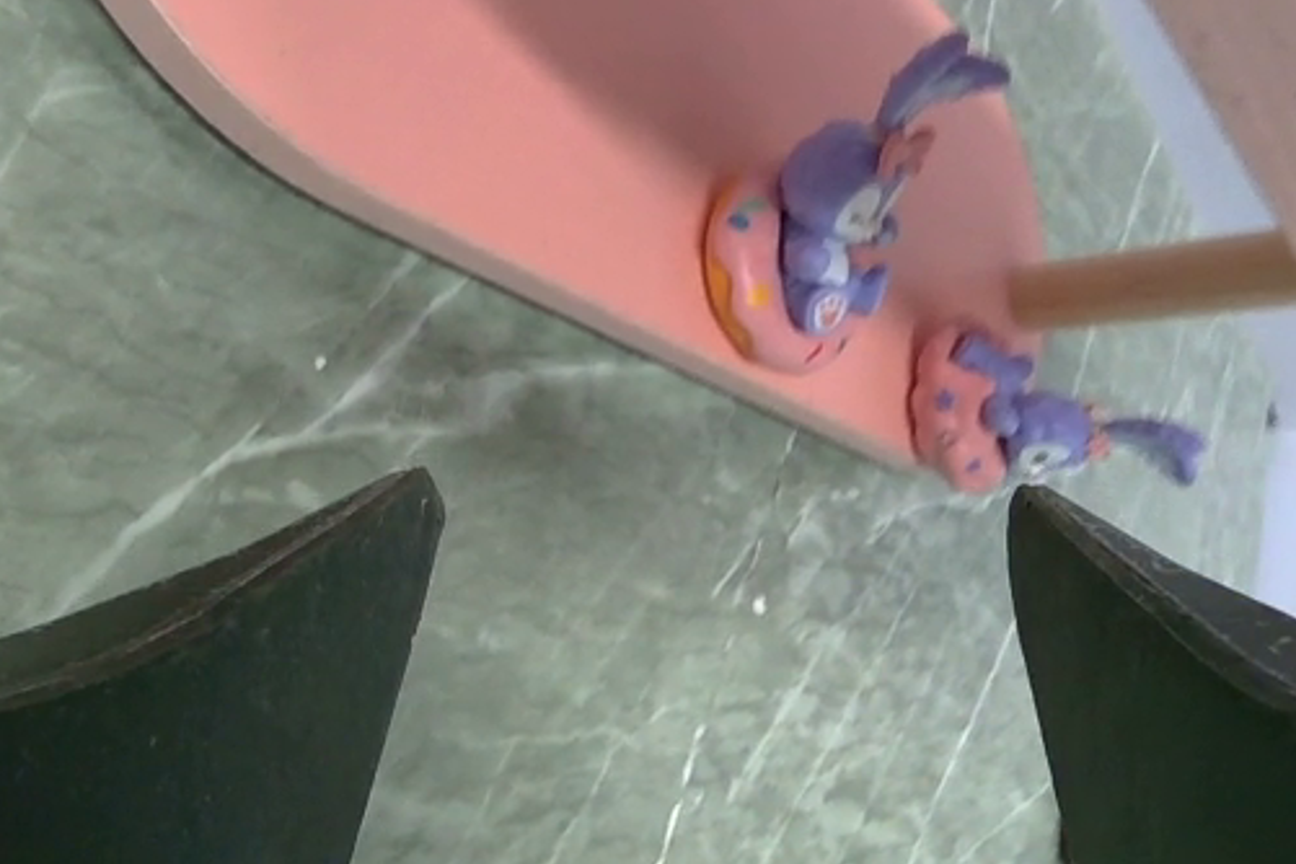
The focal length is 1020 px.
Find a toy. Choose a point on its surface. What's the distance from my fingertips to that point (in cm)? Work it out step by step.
Where the fingertips would meet: at (713, 499), depth: about 14.9 cm
Toy: at (795, 267), depth: about 26.7 cm
Ahead = object depth - fingertip depth = 26.7 - 14.9 = 11.8 cm
Right of the fingertips: about 1.7 cm
Down from the fingertips: about -4.7 cm
Straight-line distance = sqrt(ahead^2 + right^2 + down^2) = sqrt(11.8^2 + 1.7^2 + (-4.7)^2) = 12.8 cm
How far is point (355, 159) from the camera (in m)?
0.201
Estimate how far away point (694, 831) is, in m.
0.300
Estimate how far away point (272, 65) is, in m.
0.190
